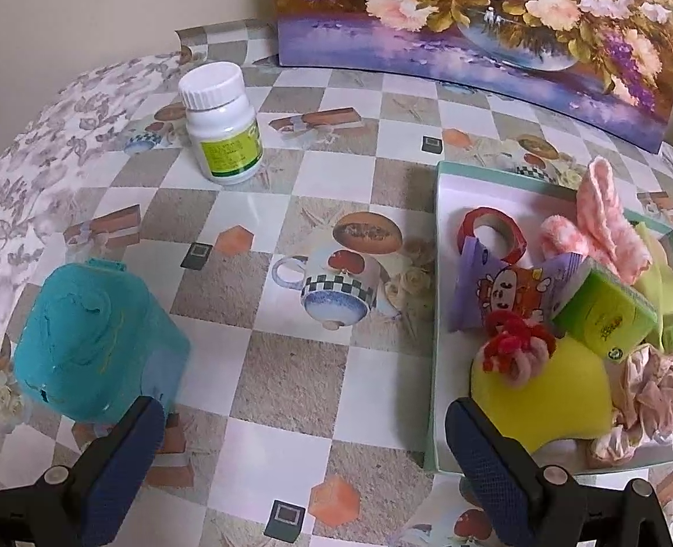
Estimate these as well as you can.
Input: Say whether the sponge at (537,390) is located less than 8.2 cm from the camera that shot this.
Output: no
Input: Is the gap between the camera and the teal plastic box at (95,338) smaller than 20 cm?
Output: yes
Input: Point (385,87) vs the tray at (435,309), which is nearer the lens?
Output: the tray at (435,309)
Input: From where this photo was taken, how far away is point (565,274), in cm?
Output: about 20.5 cm
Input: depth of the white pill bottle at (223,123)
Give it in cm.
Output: about 24.4 cm
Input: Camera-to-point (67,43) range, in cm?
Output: about 45.4 cm
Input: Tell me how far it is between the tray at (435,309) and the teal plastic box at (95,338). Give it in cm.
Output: about 19.7 cm
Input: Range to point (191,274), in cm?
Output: about 25.4 cm
